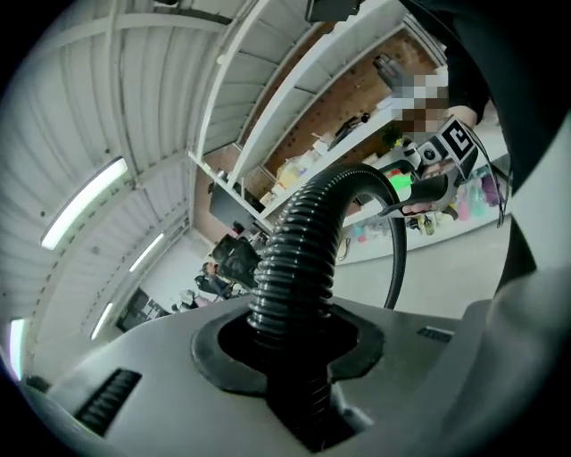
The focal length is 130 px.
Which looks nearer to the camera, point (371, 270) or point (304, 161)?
point (304, 161)

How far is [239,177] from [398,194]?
1303 millimetres

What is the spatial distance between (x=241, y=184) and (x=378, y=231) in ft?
4.784

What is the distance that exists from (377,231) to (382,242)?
0.102m

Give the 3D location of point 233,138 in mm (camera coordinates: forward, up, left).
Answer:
(1381, 1063, 638)

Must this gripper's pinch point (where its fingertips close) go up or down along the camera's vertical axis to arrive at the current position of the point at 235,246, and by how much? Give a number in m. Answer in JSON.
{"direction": "down", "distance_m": 0.162}

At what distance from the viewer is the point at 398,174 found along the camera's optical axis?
0.647m

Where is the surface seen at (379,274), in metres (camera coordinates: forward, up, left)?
(1.031, -0.416, -0.824)

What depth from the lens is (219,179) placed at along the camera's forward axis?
1202 millimetres

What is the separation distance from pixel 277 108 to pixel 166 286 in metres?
5.820

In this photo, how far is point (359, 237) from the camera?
1.260m

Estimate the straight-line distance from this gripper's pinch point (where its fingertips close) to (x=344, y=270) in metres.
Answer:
1.491

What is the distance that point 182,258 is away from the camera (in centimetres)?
427.4

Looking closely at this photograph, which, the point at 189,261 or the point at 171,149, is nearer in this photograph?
the point at 171,149

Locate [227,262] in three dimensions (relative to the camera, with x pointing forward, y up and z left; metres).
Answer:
(1.369, -0.380, 0.647)

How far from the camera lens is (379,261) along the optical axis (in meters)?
1.119

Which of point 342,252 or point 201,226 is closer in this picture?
point 342,252

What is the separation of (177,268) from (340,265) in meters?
5.372

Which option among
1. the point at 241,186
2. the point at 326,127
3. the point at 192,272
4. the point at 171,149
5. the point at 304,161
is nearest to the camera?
the point at 304,161

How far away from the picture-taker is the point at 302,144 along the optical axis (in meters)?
1.289

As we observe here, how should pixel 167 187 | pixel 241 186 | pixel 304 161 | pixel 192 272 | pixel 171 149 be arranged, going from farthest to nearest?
pixel 192 272 > pixel 167 187 > pixel 171 149 > pixel 241 186 > pixel 304 161

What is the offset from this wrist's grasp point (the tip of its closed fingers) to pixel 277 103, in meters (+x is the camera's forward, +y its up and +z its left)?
(0.459, 0.712, 0.060)

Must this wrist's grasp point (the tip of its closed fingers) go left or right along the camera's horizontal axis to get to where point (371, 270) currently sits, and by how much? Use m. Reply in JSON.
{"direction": "right", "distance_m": 0.793}

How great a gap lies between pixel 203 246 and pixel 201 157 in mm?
4774

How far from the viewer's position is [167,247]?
390.1 cm

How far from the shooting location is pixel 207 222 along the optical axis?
3.852 m

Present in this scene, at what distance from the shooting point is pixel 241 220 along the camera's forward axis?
2.000 m
